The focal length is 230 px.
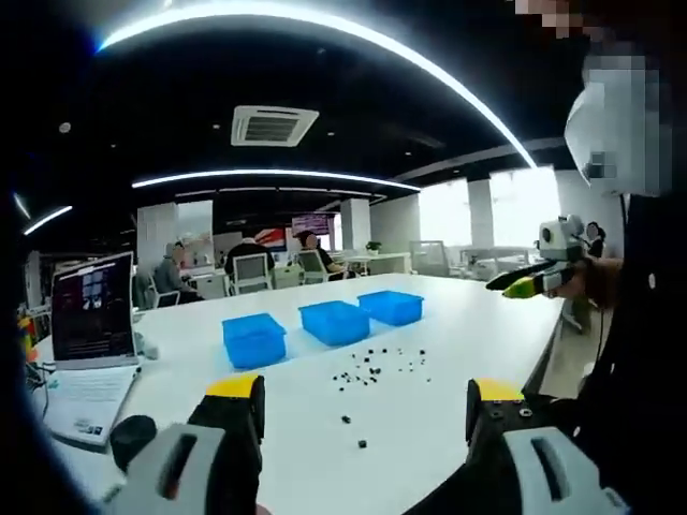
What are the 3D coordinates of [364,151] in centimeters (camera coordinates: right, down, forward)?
(8.1, -203.1, 328.2)

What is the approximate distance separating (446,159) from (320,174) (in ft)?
7.769

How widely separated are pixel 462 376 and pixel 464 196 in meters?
4.855

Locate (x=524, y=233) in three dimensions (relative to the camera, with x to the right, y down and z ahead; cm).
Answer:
(320.9, -84.9, 350.3)

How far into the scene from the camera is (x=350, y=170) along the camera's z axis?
13.230ft

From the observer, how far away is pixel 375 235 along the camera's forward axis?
5.726m

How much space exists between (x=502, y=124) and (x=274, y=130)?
2.879m

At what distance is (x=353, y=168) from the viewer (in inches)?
157.80

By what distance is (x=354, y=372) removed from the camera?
0.342 m

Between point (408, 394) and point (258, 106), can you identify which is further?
point (258, 106)

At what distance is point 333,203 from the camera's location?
17.464ft

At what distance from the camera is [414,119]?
7.648ft

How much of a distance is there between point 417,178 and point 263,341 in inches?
198.16

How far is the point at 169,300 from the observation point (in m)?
1.928

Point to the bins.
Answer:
(333, 321)

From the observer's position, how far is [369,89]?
172.9 centimetres

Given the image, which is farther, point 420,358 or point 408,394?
point 420,358

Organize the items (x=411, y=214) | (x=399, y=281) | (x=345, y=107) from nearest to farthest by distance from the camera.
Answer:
(x=399, y=281), (x=345, y=107), (x=411, y=214)
